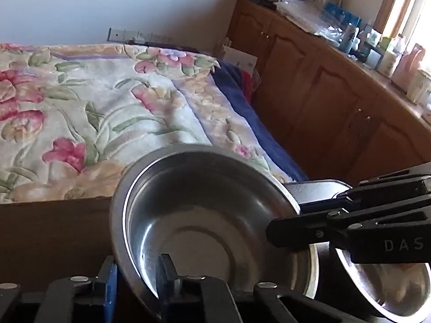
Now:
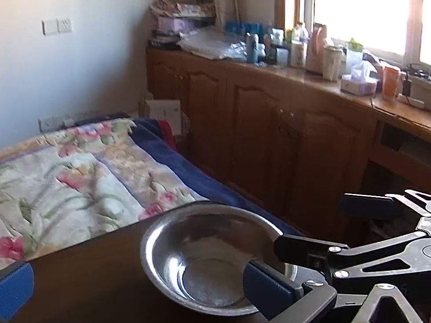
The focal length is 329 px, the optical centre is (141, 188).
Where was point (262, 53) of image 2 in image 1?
[355, 47]
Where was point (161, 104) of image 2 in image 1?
[237, 55]
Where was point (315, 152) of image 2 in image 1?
[376, 162]
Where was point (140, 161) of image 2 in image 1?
[218, 104]
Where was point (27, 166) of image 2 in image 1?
[100, 70]
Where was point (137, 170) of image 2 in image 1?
[215, 112]
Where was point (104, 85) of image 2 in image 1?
[186, 16]
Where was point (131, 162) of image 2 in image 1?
[209, 102]
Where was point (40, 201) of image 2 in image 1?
[110, 110]
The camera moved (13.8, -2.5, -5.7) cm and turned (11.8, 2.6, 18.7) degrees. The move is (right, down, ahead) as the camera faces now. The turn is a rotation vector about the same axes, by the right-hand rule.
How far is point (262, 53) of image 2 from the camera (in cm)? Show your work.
In image 1: (355, 47)
Lens distortion: too large to triangulate
Estimated depth ≈ 144.5 cm
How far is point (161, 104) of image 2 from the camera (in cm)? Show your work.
In image 1: (237, 55)
Lens distortion: too large to triangulate
Estimated depth ≈ 192.7 cm
